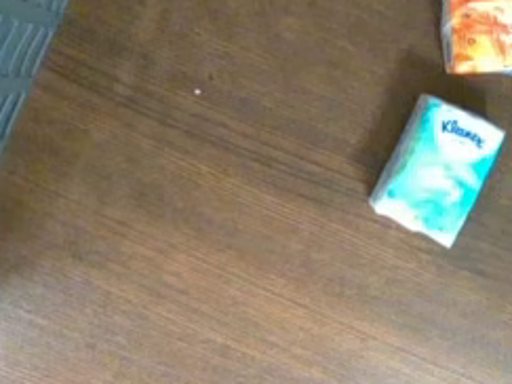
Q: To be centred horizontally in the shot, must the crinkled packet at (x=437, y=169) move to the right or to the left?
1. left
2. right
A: 1. left
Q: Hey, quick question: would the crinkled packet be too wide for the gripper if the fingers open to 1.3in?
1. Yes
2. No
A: 1. Yes
